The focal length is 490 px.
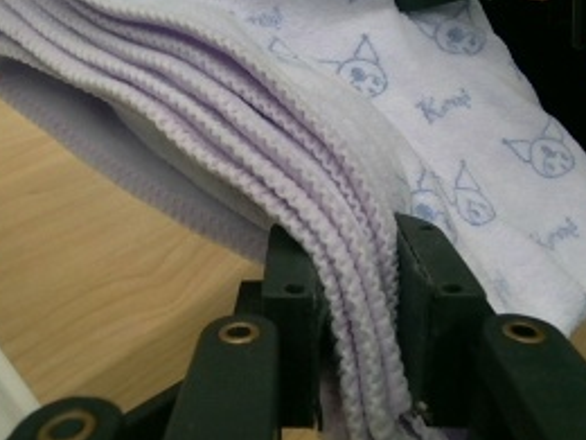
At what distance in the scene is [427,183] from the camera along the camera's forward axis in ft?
0.445

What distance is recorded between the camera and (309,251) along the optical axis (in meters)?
0.090

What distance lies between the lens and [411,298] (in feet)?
0.289

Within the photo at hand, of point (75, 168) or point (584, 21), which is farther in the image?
point (75, 168)

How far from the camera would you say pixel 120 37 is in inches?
3.85

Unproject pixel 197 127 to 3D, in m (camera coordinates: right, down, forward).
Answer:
(-0.018, -0.018, 0.094)

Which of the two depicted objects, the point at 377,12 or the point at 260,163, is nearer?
the point at 260,163

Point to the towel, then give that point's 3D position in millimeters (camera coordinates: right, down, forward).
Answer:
[363,183], at (14, -7, 97)

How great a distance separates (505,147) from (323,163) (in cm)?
10.8

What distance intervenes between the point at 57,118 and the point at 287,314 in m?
0.083

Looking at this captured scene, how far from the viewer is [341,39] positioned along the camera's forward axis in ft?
0.595

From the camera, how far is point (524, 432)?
0.189ft

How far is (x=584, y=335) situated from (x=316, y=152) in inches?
10.62

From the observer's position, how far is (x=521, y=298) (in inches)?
5.55

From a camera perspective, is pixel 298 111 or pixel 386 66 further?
pixel 386 66

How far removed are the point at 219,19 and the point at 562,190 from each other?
13.3 cm

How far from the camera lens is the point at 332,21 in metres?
0.183

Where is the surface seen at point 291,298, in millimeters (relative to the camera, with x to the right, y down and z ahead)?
(0, 12, 77)
